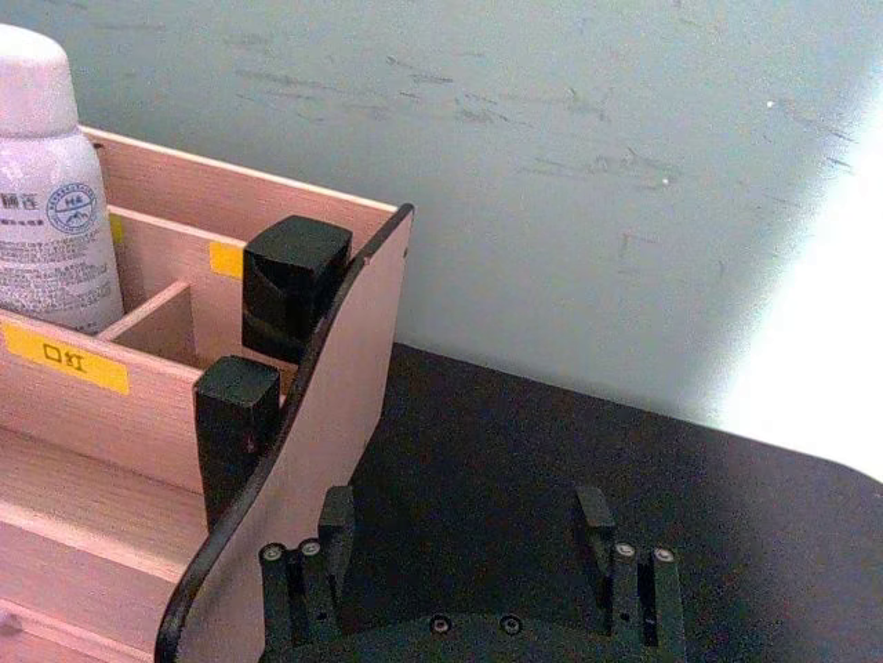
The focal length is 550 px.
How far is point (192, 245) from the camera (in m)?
0.229
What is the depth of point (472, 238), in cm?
36.5
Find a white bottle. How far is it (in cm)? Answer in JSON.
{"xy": [60, 279], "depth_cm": 19.9}
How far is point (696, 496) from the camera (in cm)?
32.5
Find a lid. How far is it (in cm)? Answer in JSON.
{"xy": [37, 104], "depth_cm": 17.3}
